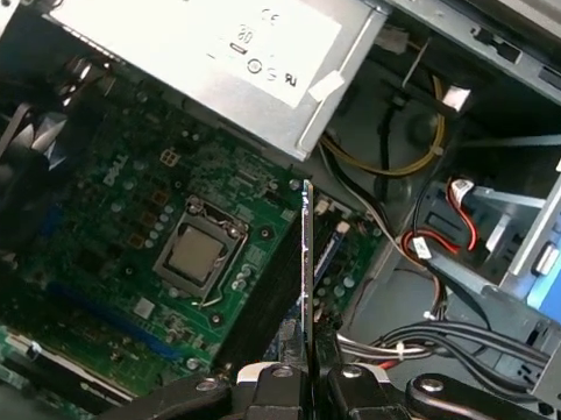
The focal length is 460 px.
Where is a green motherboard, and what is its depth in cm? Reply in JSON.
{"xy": [149, 258], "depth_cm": 34.7}
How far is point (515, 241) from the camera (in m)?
0.360
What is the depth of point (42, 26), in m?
0.221
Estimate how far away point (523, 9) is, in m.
0.193
